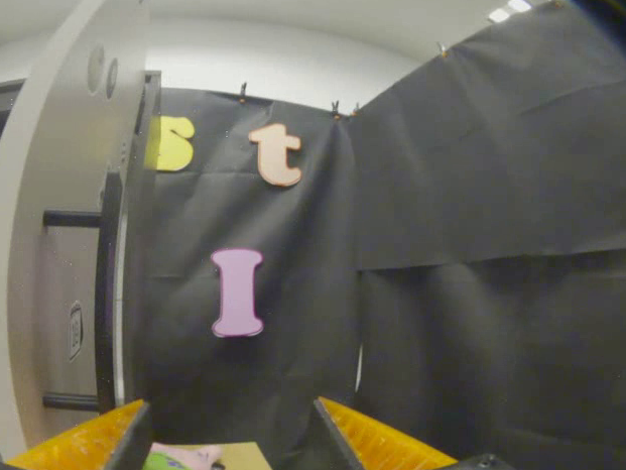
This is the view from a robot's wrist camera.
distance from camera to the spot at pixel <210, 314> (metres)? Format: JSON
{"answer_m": 0.826}
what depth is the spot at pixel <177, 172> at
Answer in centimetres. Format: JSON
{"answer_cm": 88.4}
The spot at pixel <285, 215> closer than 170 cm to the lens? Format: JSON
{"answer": true}
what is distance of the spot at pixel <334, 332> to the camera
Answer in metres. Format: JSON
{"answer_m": 0.961}
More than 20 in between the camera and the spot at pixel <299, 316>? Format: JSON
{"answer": true}
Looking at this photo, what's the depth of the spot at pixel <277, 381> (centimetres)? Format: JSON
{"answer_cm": 86.2}
